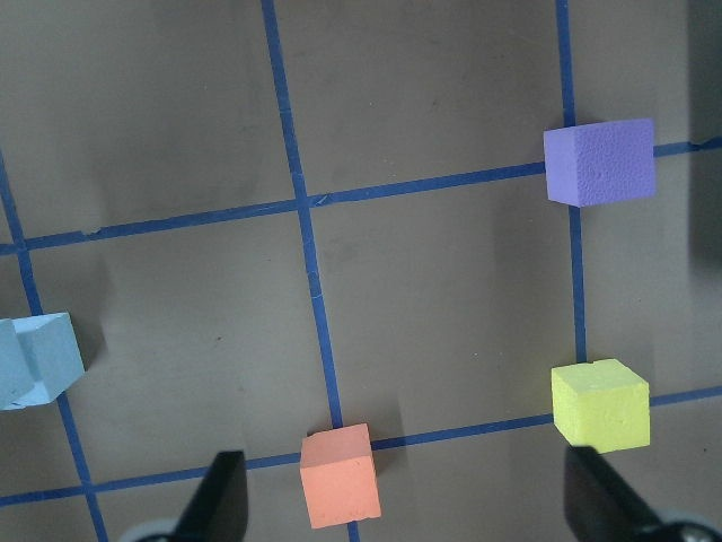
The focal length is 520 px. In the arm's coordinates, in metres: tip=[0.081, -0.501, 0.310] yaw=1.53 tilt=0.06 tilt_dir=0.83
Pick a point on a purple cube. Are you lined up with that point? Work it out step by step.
Purple cube: pixel (600, 163)
Going straight down, the gripper lands at: (362, 284)
Error right in the image ≈ 0.179 m
Error up in the image ≈ 0.098 m
Image right, in the arm's axes = (cos(yaw), sin(yaw)) = (cos(1.53), sin(1.53)) = (0.041, 0.999)
Image up, in the arm's axes = (-sin(yaw), cos(yaw)) = (-0.999, 0.041)
Move = error right * image right + error up * image up = 0.179 * (0.041, 0.999) + 0.098 * (-0.999, 0.041) = (-0.091, 0.183) m
Goal = tip + move = (0.081, -0.501) + (-0.091, 0.183) = (-0.010, -0.318) m
Length of the move = sqrt((-0.091)^2 + 0.183^2) = 0.204 m
Lined up (within 0.02 m)? 0.204 >= 0.02, so no
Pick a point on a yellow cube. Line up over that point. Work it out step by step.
Yellow cube: pixel (600, 398)
Going straight down, the gripper lands at: (362, 284)
Error right in the image ≈ 0.195 m
Error up in the image ≈ -0.093 m
Image right, in the arm's axes = (cos(yaw), sin(yaw)) = (cos(1.53), sin(1.53)) = (0.041, 0.999)
Image up, in the arm's axes = (-sin(yaw), cos(yaw)) = (-0.999, 0.041)
Move = error right * image right + error up * image up = 0.195 * (0.041, 0.999) + (-0.093) * (-0.999, 0.041) = (0.101, 0.191) m
Goal = tip + move = (0.081, -0.501) + (0.101, 0.191) = (0.182, -0.310) m
Length of the move = sqrt(0.101^2 + 0.191^2) = 0.216 m
Lined up already (within 0.02 m)? 0.216 >= 0.02, so no
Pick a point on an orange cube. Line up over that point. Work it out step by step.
Orange cube: pixel (336, 460)
Going straight down, the gripper lands at: (362, 284)
Error right in the image ≈ -0.026 m
Error up in the image ≈ -0.140 m
Image right, in the arm's axes = (cos(yaw), sin(yaw)) = (cos(1.53), sin(1.53)) = (0.041, 0.999)
Image up, in the arm's axes = (-sin(yaw), cos(yaw)) = (-0.999, 0.041)
Move = error right * image right + error up * image up = -0.026 * (0.041, 0.999) + (-0.140) * (-0.999, 0.041) = (0.139, -0.032) m
Goal = tip + move = (0.081, -0.501) + (0.139, -0.032) = (0.220, -0.533) m
Length of the move = sqrt(0.139^2 + (-0.032)^2) = 0.143 m
Lined up already (within 0.02 m)? 0.143 >= 0.02, so no
